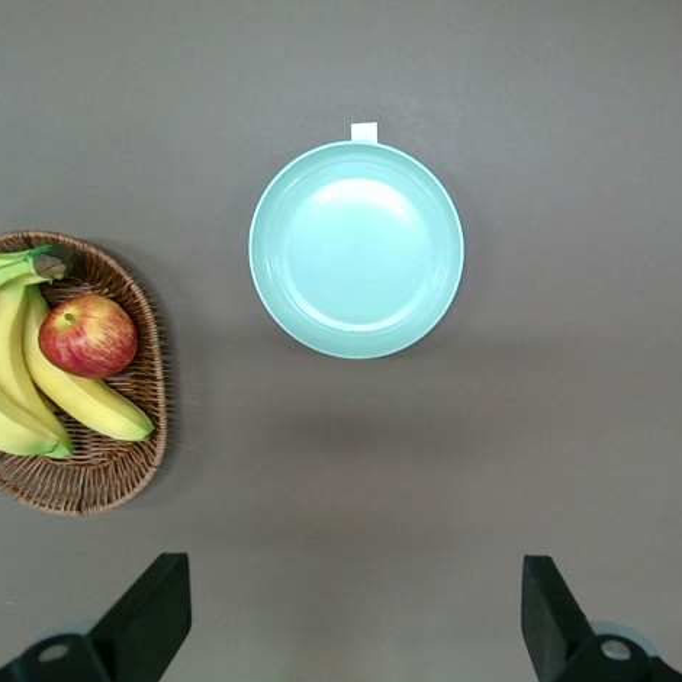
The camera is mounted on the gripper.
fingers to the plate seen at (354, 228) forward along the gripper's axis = 382 mm
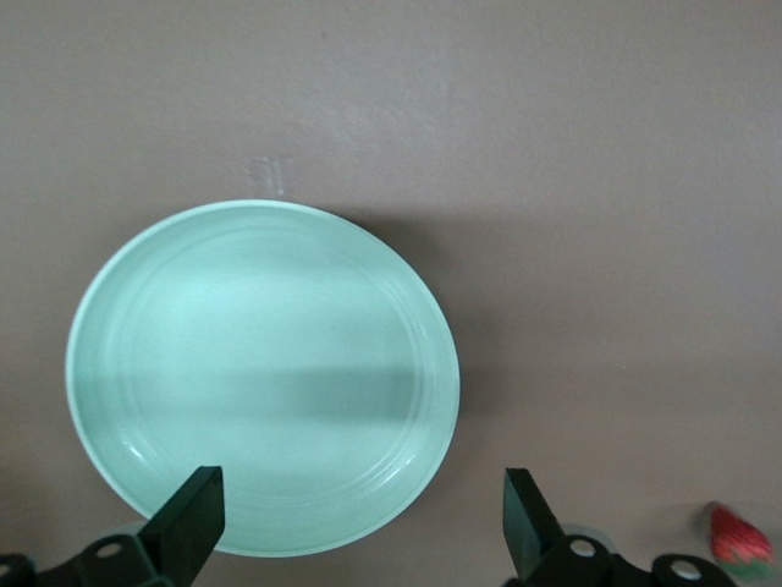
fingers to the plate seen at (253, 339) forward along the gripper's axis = 95 mm
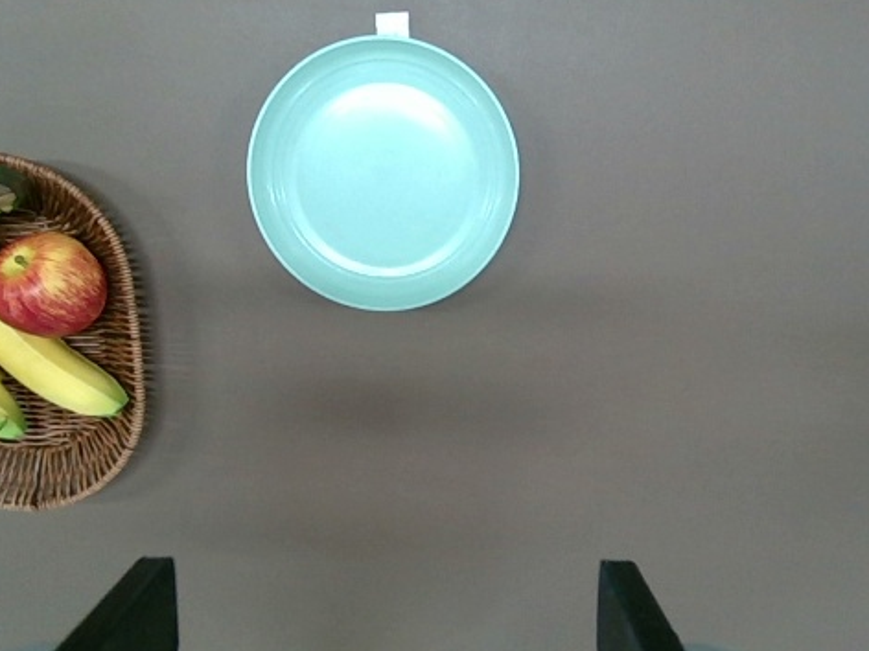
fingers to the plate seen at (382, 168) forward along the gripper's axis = 385 mm
